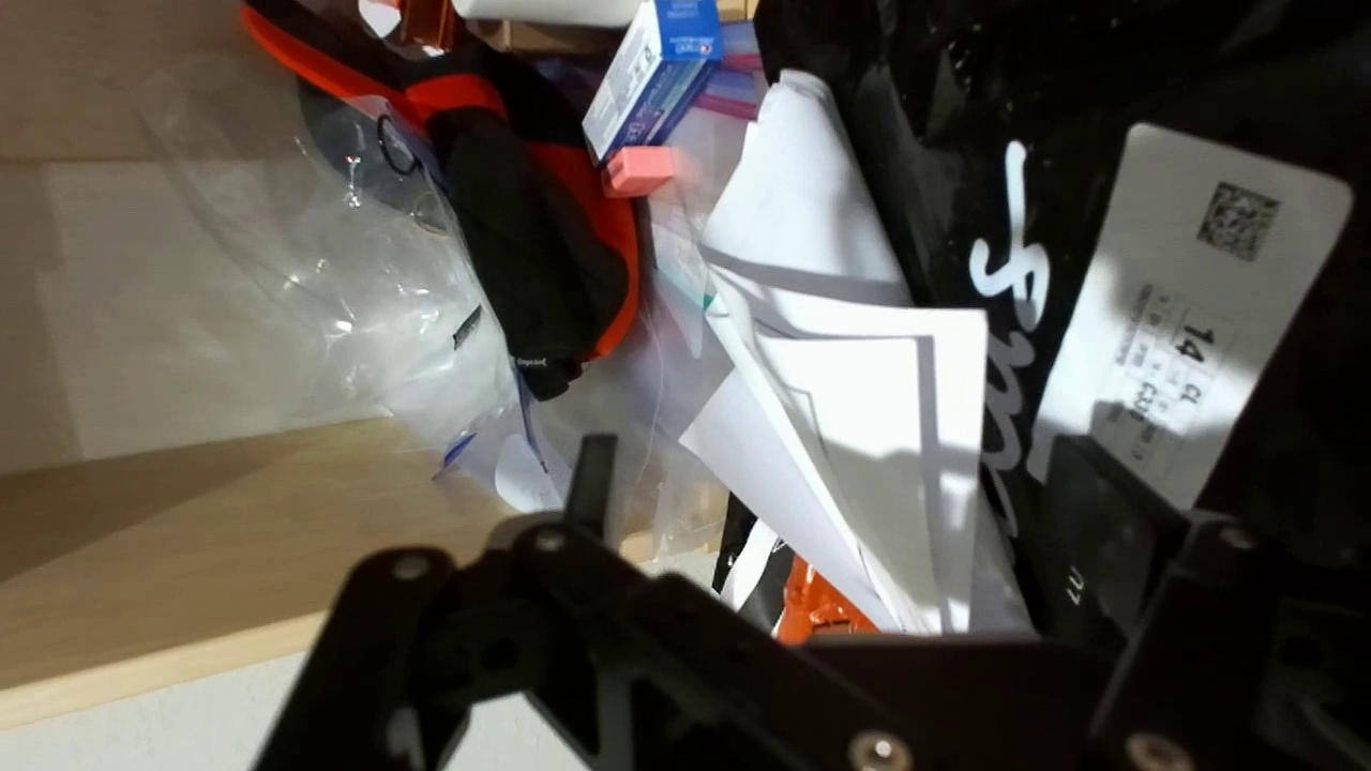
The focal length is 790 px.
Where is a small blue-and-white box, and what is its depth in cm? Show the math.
Location: (650, 86)
Endpoints: (615, 58), (692, 104)
Apparent size = sqrt((692 - 615)^2 + (104 - 58)^2) = 90 px
Actual size ≈ 4.1 cm
Distance from the camera = focal length * actual size / apparent size = 790 * 4.1 / 90 = 36.0 cm
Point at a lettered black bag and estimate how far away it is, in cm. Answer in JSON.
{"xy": [1071, 213], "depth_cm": 19.0}
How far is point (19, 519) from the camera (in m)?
0.45
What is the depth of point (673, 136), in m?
0.41
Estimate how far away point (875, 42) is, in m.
0.24
